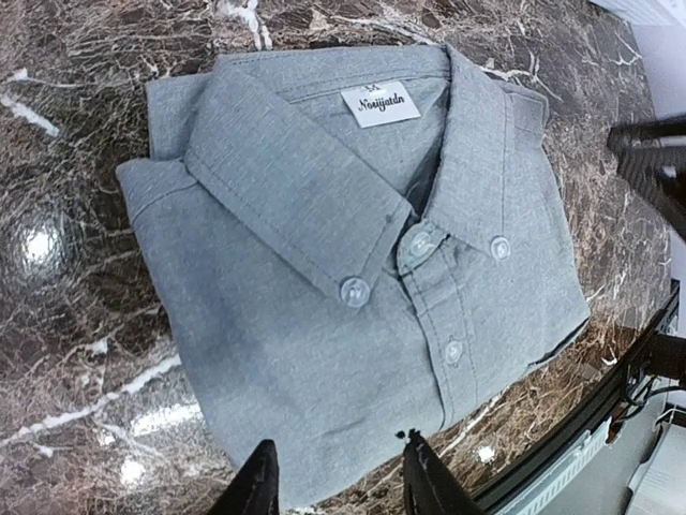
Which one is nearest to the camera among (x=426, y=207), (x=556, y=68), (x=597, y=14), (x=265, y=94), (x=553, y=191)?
(x=265, y=94)

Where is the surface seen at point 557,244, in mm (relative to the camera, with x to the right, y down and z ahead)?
(157, -10, 225)

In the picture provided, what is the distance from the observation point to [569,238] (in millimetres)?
233

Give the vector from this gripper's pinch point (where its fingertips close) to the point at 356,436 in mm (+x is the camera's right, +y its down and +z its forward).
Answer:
(8, 28, 64)

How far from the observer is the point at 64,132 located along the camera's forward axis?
13.1 cm

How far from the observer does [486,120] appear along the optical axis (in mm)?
173

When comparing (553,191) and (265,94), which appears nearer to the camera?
(265,94)

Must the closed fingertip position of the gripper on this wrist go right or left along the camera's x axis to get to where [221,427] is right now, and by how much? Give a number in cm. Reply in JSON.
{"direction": "left", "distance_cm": 4.7}

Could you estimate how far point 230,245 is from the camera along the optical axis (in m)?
0.139

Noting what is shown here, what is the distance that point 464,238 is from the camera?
0.531ft

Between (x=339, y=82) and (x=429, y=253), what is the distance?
89mm

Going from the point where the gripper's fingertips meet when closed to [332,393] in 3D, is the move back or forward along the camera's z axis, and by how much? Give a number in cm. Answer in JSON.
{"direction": "forward", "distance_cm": 6.0}

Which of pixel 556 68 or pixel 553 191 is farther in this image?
pixel 556 68

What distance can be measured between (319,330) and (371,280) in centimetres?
3.0

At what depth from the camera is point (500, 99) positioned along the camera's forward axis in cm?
18.2

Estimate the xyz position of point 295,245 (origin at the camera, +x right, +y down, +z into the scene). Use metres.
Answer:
(-0.015, -0.005, 0.145)

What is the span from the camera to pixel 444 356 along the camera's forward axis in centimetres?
16.9

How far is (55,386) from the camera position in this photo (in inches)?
5.30

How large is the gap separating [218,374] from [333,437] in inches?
2.40

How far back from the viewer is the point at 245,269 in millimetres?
140

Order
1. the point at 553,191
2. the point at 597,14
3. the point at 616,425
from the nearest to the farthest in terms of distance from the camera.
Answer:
1. the point at 553,191
2. the point at 597,14
3. the point at 616,425

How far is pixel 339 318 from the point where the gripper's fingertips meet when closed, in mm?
67

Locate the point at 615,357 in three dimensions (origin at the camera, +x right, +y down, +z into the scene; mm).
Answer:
(350, 123, 352)

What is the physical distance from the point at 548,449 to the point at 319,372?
0.310 meters

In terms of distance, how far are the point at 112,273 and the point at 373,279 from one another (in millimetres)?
117

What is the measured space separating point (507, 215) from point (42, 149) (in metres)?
0.233

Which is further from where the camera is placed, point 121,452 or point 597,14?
point 597,14
